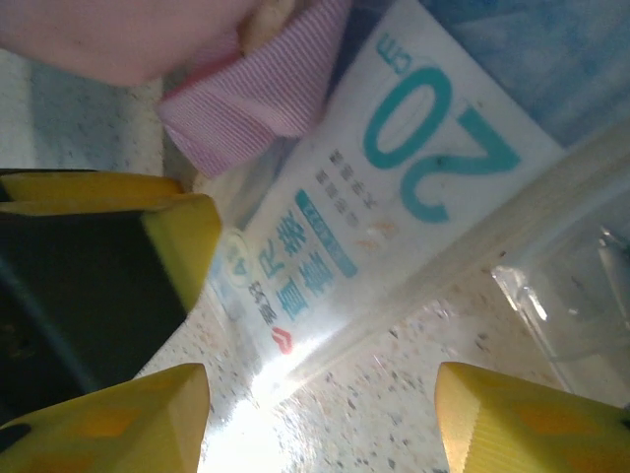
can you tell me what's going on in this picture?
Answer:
a gripper with yellow and black parts is over a speckled surface, near a white packet with teal printing, a pink ribbon and some clear plastic.
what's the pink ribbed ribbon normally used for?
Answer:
tying or decorating things
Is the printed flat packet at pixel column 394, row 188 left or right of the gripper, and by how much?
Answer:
Estimate: 1.9 cm right.
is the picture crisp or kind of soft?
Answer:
kind of soft and grainy
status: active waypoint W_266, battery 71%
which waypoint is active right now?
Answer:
W_266
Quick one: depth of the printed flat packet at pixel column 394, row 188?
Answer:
Roughly 10.3 cm.
